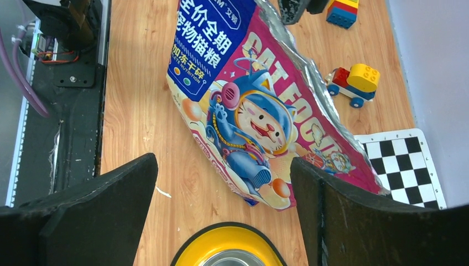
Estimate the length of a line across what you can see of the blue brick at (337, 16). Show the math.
True span ≈ 6.7 cm
Opposite edges: (328, 13), (353, 22)
Span in the image = √((353 - 328)² + (22 - 13)²) = 27 px
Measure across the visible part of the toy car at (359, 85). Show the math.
True span ≈ 10.0 cm
Opposite edges: (333, 71), (374, 94)
Span in the image = √((374 - 333)² + (94 - 71)²) = 47 px
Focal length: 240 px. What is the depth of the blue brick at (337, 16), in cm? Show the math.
Distance = focal length · true span / span in the image = 240 · 6.7 / 27 = 59.6 cm
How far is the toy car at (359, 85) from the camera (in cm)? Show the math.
Distance = focal length · true span / span in the image = 240 · 10.0 / 47 = 51.1 cm
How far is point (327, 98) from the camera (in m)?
0.191
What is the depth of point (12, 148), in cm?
40.8
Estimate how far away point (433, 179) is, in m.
0.543
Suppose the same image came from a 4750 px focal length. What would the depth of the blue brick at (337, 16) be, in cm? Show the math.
Distance = focal length · true span / span in the image = 4750 · 6.7 / 27 = 1178.7 cm
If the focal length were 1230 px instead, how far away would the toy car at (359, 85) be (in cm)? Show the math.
Distance = focal length · true span / span in the image = 1230 · 10.0 / 47 = 261.7 cm
